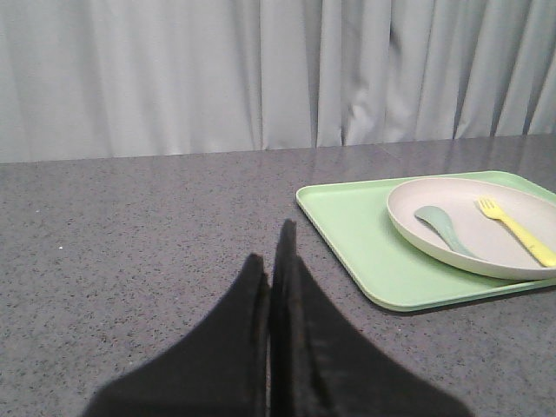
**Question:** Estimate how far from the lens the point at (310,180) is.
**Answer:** About 67.5 cm

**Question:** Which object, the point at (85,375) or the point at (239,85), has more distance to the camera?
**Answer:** The point at (239,85)

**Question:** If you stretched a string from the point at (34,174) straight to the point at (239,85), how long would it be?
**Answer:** About 35.2 cm

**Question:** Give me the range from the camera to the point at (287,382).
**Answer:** About 7.8 cm

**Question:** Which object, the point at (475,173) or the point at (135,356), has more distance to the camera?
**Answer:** The point at (475,173)

